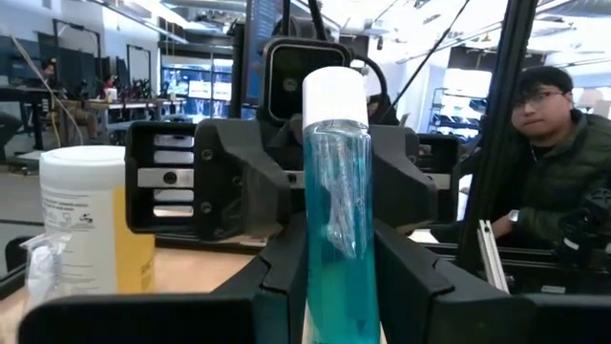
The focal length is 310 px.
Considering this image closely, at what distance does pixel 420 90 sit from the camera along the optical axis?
4952 mm

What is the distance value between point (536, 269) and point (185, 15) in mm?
5623

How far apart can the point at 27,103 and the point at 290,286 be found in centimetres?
474.6

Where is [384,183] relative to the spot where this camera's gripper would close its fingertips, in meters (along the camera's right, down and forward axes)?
(0.021, -0.016, 0.016)

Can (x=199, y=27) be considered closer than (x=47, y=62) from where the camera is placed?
No

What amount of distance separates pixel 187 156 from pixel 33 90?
454.9cm

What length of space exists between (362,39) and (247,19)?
4.447 m

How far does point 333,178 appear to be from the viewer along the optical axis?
0.303ft

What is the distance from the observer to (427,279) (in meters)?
0.064

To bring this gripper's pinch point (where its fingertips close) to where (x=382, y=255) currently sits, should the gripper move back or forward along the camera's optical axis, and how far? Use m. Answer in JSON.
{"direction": "back", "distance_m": 0.024}

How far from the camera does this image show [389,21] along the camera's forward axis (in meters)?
4.864

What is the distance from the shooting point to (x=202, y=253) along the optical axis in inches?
22.31

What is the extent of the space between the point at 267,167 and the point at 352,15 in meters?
5.250

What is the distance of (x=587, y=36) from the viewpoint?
418.6cm

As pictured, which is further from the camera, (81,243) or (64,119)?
(64,119)

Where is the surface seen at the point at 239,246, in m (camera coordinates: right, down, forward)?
(-0.129, 0.133, 0.579)

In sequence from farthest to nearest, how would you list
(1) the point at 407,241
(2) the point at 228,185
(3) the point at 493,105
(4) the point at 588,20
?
1. (4) the point at 588,20
2. (3) the point at 493,105
3. (2) the point at 228,185
4. (1) the point at 407,241

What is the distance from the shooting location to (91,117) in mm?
3847

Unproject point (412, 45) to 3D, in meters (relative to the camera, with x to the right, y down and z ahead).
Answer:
(1.668, -2.064, 4.894)

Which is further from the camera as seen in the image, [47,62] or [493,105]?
[47,62]

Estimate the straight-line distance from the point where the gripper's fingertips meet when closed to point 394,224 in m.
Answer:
0.026

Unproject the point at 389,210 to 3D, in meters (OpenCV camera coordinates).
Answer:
(0.032, 0.014, 0.123)

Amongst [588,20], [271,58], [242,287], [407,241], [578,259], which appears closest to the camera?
[242,287]

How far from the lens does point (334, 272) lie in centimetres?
8.7

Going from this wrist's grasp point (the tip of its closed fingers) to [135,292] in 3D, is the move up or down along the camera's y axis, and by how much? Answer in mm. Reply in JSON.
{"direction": "down", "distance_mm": 126}

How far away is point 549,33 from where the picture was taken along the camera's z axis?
14.658 feet

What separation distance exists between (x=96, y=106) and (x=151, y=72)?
1367mm
